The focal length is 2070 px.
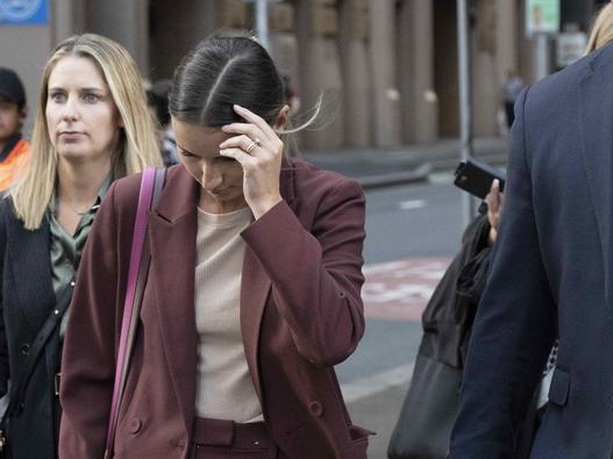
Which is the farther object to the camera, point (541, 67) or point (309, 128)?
point (541, 67)

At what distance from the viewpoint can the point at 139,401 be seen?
380 cm

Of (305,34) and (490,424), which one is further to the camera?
(305,34)

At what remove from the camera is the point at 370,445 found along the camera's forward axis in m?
10.7

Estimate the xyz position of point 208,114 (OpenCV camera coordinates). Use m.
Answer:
(-0.17, -0.20, 3.59)

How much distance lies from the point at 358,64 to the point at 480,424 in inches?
1776

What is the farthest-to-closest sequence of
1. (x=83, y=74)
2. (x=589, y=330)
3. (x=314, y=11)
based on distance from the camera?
(x=314, y=11), (x=83, y=74), (x=589, y=330)

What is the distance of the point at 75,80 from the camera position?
5.23 meters

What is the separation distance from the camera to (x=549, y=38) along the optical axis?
65460 mm

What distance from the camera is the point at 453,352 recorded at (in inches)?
218

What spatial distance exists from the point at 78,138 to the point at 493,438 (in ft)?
5.72

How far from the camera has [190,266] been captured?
3.77 metres

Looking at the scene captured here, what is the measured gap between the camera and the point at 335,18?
156 ft

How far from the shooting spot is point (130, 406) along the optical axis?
12.5 ft

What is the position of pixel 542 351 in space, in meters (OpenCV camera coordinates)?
(0.44, 0.23, 3.92)

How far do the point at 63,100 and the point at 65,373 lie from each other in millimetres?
1444

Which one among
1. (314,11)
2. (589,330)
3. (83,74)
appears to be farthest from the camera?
(314,11)

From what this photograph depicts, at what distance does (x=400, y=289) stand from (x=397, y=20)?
3509 cm

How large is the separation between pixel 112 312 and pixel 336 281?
0.49 meters

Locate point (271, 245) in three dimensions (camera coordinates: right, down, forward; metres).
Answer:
(-0.06, 0.03, 3.51)

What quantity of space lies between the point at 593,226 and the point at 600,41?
98.6 inches

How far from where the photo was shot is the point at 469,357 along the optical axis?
3.92m

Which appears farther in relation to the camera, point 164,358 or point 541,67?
point 541,67
